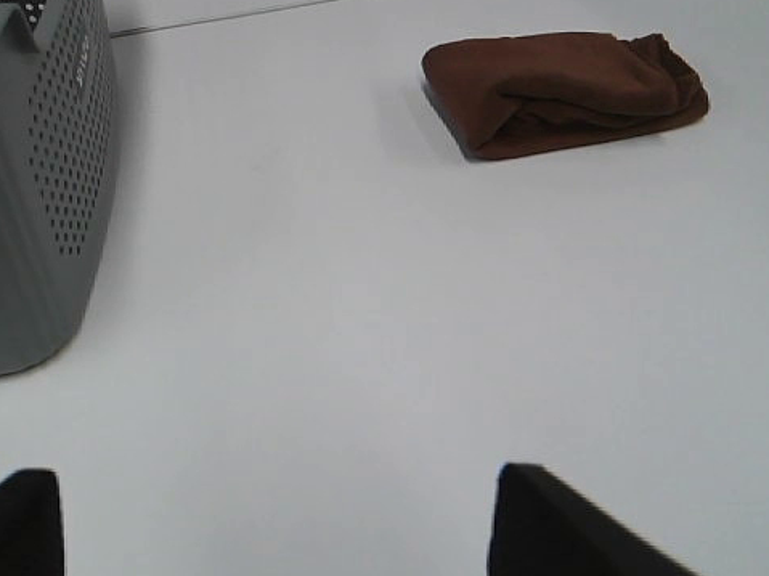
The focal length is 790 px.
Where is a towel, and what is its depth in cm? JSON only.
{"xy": [528, 95], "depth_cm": 53.0}
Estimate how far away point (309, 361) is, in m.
0.45
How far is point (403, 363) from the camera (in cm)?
44.3
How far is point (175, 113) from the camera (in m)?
0.61
